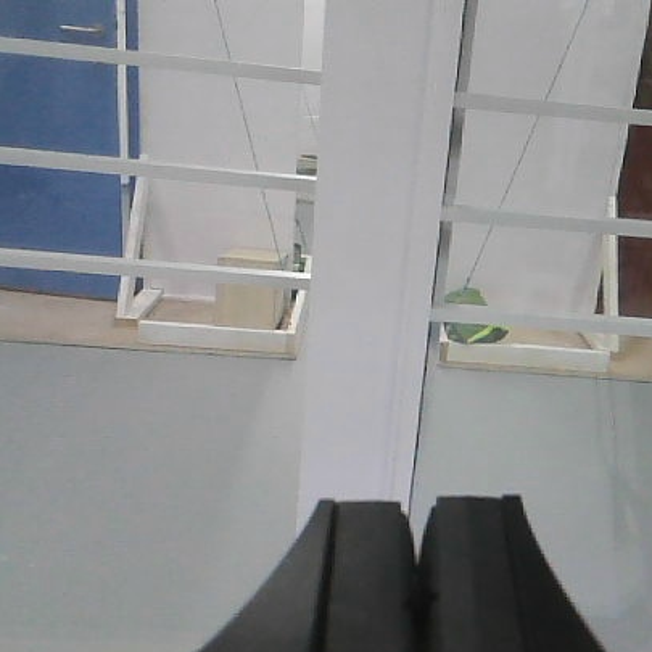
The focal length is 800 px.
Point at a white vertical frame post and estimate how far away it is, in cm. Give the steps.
Pixel: (380, 259)
Edge pixels: (314, 258), (435, 268)
Size in pixels = √((435 − 314)² + (268 − 258)²) = 121 px
True size ≈ 7.5 cm
Distance from the camera = focal length × true size ÷ size in pixels = 800 × 7.5 ÷ 121 = 49.6 cm
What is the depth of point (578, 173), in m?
0.494
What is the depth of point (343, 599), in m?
0.089
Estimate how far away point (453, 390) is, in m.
0.535
